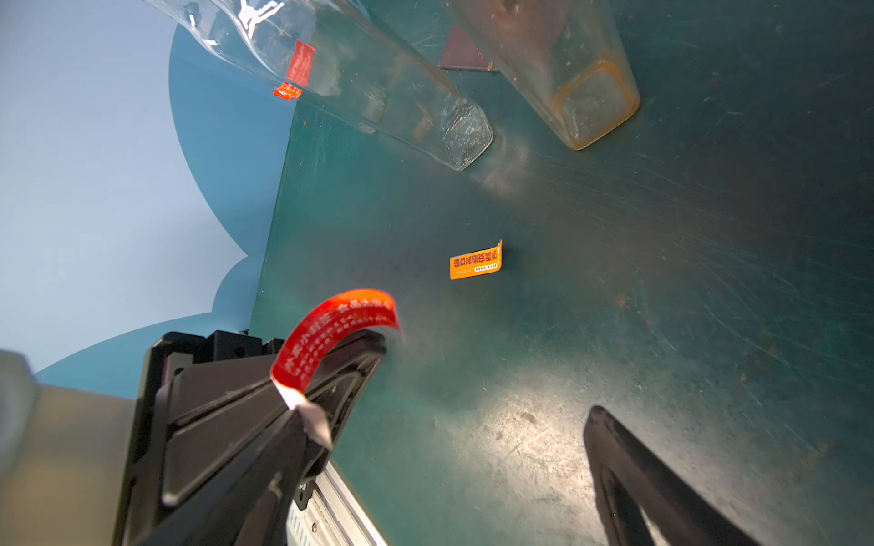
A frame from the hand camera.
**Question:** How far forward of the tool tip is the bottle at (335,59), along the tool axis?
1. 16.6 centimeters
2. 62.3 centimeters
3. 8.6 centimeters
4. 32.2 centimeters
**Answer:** 1

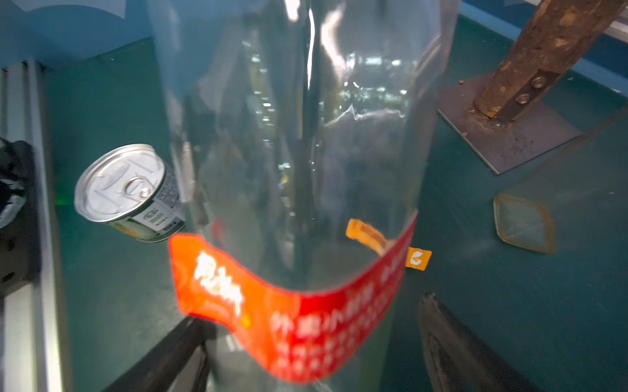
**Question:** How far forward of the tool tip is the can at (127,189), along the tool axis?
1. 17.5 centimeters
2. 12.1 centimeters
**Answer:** 2

